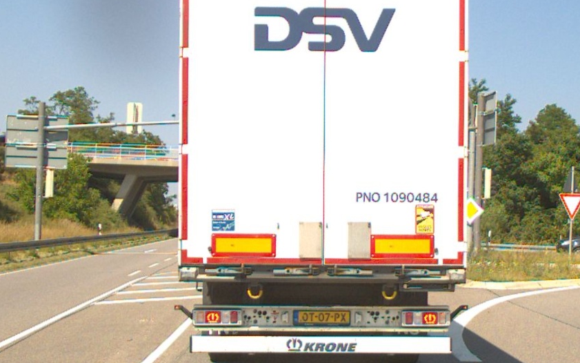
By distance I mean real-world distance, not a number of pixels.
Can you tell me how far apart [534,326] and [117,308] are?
24.1 ft

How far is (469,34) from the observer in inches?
394

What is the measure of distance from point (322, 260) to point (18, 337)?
655 cm

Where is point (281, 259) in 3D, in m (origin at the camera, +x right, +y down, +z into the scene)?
(-0.07, 0.65, 9.76)

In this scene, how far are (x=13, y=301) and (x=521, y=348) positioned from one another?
452 inches

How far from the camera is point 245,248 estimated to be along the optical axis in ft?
32.1

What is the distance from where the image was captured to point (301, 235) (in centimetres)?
1014

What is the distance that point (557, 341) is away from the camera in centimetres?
1487

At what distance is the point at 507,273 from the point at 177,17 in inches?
783

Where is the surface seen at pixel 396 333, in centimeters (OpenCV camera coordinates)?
(118, 159, 1216)

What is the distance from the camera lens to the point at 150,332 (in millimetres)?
15622

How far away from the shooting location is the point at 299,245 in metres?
10.2

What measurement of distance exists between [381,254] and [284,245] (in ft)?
3.12

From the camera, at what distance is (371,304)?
12.3 metres

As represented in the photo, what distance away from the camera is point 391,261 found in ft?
32.2

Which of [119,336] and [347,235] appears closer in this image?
[347,235]

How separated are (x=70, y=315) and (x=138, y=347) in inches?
195

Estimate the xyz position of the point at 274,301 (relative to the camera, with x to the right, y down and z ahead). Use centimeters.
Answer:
(-18, 134, 1291)

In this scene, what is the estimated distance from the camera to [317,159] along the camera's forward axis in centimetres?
1016
